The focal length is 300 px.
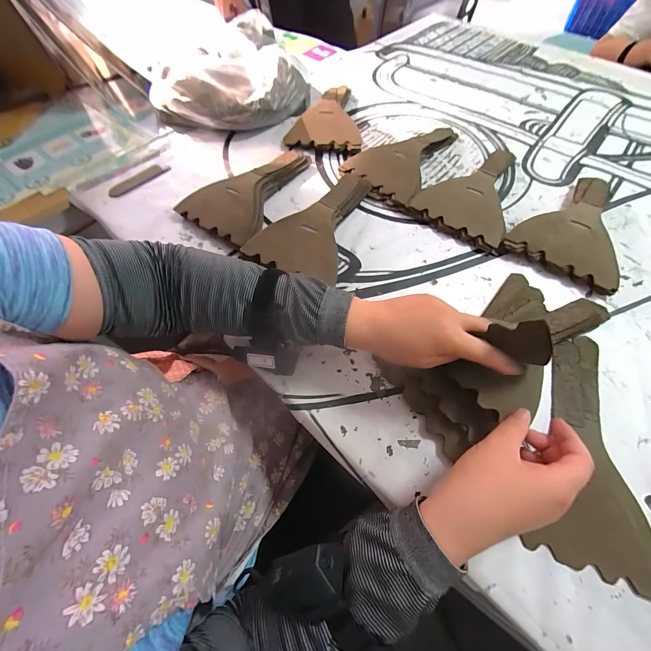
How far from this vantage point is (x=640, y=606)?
0.857ft

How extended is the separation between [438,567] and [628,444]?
280mm

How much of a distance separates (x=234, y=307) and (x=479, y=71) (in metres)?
1.006

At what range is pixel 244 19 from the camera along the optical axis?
0.696 m

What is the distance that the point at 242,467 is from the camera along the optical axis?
1.207 feet

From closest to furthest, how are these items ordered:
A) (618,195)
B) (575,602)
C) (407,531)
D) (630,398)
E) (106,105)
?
(407,531)
(575,602)
(630,398)
(618,195)
(106,105)

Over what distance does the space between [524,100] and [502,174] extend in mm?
363

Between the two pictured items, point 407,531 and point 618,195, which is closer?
point 407,531

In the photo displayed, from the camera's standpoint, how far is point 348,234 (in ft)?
1.593

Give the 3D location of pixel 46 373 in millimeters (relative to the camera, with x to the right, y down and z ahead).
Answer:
(-176, 30, 186)

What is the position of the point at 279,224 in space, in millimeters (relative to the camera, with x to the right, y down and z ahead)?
(-69, -153, 445)

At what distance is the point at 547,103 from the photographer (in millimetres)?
739

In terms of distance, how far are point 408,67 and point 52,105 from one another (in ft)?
3.003

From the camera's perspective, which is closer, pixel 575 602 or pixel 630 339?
pixel 575 602

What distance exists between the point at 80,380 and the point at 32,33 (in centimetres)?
93.5

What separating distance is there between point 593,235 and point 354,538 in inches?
20.52

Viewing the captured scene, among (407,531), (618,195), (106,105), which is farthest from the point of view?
(106,105)

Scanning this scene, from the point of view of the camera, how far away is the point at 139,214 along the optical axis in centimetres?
53.2

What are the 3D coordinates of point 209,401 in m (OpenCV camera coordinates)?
(-0.149, 0.097, 0.380)

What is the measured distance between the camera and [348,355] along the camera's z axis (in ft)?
1.241

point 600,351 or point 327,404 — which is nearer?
point 327,404

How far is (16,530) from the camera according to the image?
155 mm

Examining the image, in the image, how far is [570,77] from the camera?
0.813m
